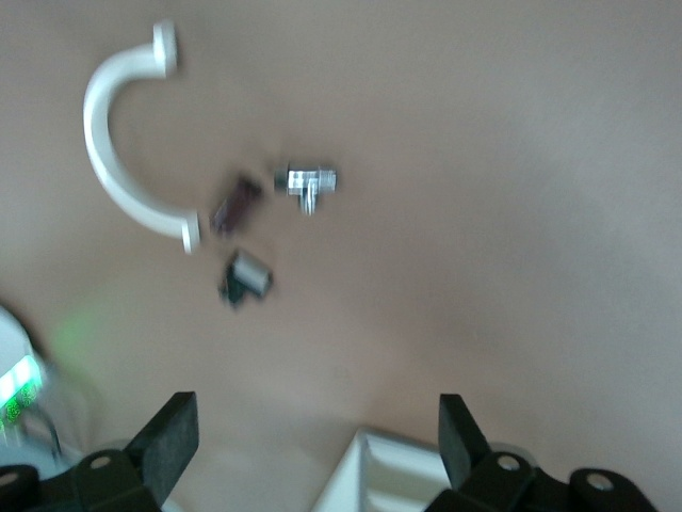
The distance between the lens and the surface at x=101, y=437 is 0.660 m.
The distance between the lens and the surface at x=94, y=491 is 0.095 m.
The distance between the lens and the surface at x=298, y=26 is 0.331 m.
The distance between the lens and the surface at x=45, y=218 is 0.453 m.
